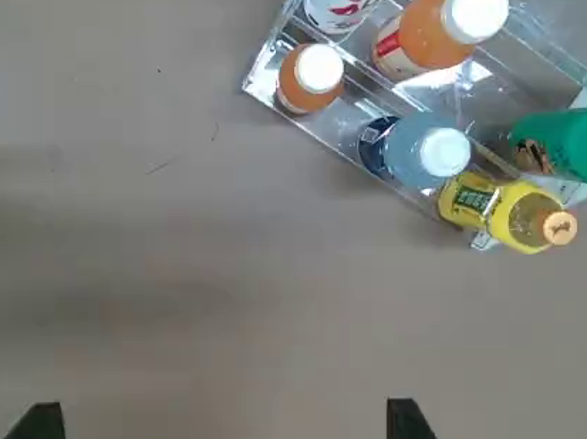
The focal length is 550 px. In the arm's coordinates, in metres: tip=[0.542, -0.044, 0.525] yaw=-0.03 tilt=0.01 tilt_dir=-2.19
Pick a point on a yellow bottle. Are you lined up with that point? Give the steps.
Yellow bottle: pixel (522, 215)
Going straight down, the gripper lands at: (256, 204)
Error right in the image ≈ 0.240 m
Error up in the image ≈ 0.009 m
Image right, in the arm's axes = (cos(yaw), sin(yaw)) = (cos(-0.03), sin(-0.03)) = (1.000, -0.030)
Image up, in the arm's axes = (-sin(yaw), cos(yaw)) = (0.030, 1.000)
Move = error right · image right + error up · image up = 0.240 · (1.000, -0.030) + 0.009 · (0.030, 1.000) = (0.240, 0.002) m
Goal = tip + move = (0.542, -0.044) + (0.240, 0.002) = (0.782, -0.042) m
Length of the move = √(0.240² + 0.002²) = 0.240 m
Lined up (within 0.02 m)? 0.240 ≥ 0.02, so no
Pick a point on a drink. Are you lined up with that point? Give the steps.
Drink: pixel (437, 31)
Going straight down, the gripper lands at: (256, 204)
Error right in the image ≈ 0.133 m
Error up in the image ≈ 0.152 m
Image right, in the arm's axes = (cos(yaw), sin(yaw)) = (cos(-0.03), sin(-0.03)) = (1.000, -0.030)
Image up, in the arm's axes = (-sin(yaw), cos(yaw)) = (0.030, 1.000)
Move = error right · image right + error up · image up = 0.133 · (1.000, -0.030) + 0.152 · (0.030, 1.000) = (0.138, 0.148) m
Goal = tip + move = (0.542, -0.044) + (0.138, 0.148) = (0.680, 0.104) m
Length of the move = √(0.138² + 0.148²) = 0.202 m
Lined up (within 0.02 m)? 0.202 ≥ 0.02, so no
